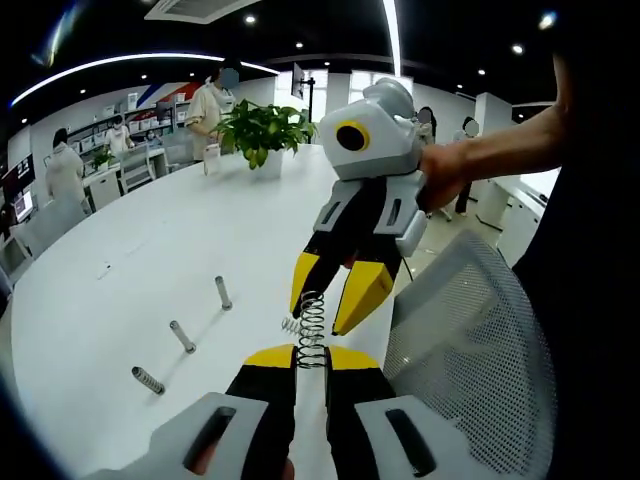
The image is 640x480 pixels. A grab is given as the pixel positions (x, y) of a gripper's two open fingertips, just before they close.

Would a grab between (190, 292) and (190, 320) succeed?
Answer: No

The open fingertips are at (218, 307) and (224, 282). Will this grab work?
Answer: Yes

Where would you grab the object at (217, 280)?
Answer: [[215, 308], [231, 281]]

